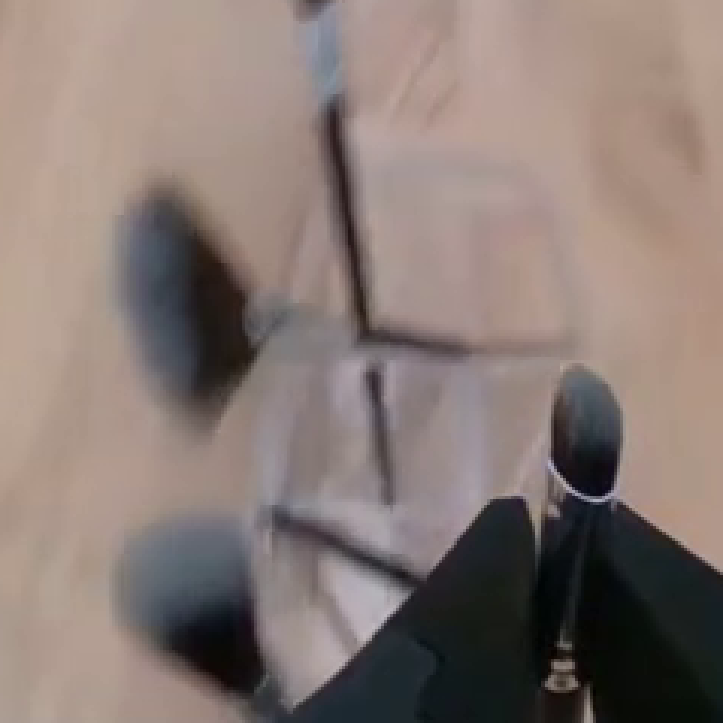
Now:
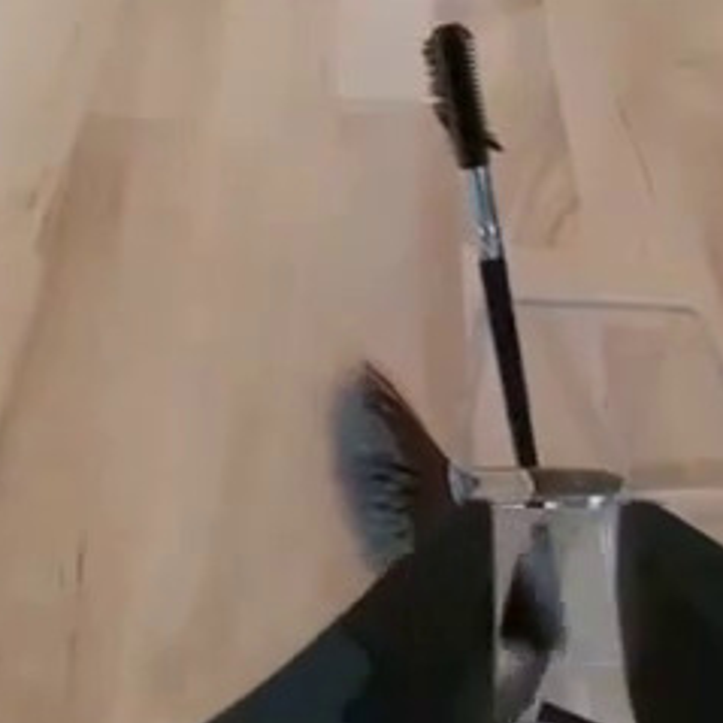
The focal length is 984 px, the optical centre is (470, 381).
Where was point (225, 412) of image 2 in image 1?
[81, 264]
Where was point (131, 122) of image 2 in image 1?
out of view
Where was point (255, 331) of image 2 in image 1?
[120, 185]
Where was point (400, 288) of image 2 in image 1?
[274, 155]
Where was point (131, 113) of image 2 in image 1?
out of view
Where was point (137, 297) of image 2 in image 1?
out of view
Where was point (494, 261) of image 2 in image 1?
[336, 115]
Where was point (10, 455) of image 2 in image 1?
out of view
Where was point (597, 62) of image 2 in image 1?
out of view
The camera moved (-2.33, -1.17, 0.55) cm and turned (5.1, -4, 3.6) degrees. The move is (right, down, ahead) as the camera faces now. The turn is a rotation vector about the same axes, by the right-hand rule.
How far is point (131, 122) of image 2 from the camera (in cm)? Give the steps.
Same point in image 1: out of view, so can't triangulate
Depth ≈ 37.5 cm
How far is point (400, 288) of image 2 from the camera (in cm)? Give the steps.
Same point in image 1: (274, 155)
Lens distortion: small
With the camera's turn undone = (274, 155) rotated by (-5.1, 4, -3.6) degrees = (336, 258)
Shift in x = 336 − 400 = -64 px
Pixels from centre = 336 − 470 = -134 px
Depth = (focal length × move right − pixels from centre × move ahead) ÷ shift = (984 × (-2.33) − (-134) × 0.55) ÷ (-64) = (-2292.72 − (-73.7)) ÷ (-64) = -2219.02 ÷ (-64) = 34.7 cm
